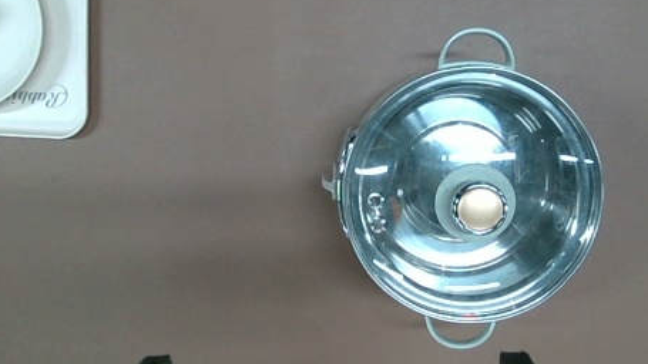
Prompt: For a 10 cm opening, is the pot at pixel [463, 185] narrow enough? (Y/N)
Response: N.

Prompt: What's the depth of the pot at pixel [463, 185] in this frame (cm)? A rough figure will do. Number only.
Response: 47

